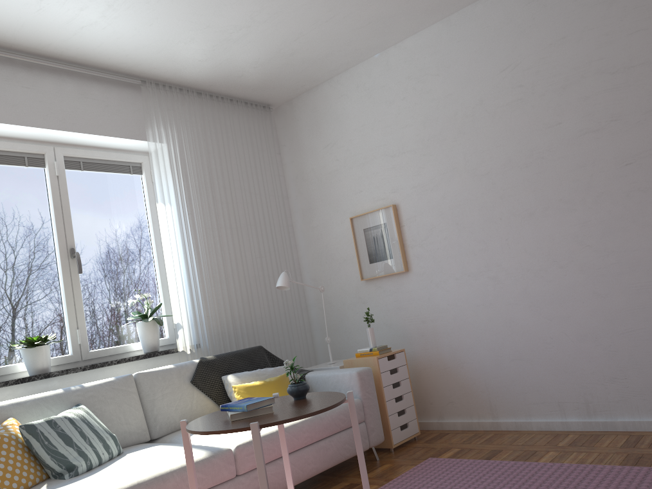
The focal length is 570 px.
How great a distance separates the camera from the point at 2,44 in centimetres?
343

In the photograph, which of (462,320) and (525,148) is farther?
(462,320)

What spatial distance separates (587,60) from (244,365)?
9.62 feet

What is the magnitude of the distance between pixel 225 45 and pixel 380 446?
293cm

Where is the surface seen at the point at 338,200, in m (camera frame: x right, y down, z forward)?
(0.11, -0.37, 4.78)

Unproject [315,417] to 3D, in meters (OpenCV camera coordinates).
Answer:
(-0.06, 1.00, 3.27)

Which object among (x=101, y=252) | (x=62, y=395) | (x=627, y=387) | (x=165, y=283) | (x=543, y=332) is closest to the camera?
(x=62, y=395)

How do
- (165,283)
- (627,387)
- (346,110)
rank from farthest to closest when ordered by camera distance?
(346,110) > (165,283) > (627,387)

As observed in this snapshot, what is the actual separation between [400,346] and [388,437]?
2.65ft

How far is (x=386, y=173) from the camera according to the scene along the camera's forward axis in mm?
4461

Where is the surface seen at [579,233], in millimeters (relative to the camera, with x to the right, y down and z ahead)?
(1565, -67, 3531)

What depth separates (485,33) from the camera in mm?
3903

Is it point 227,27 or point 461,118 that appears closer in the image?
point 227,27

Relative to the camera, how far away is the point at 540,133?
367cm

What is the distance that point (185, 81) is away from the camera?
4371 millimetres

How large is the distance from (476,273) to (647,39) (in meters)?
1.73

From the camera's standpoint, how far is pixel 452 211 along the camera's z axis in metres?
4.09

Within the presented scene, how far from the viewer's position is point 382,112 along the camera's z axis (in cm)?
446

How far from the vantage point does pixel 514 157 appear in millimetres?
3790

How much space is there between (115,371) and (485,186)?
2736 millimetres

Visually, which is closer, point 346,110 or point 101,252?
point 101,252

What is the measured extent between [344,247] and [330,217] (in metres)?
0.29

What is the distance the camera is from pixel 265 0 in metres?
3.46
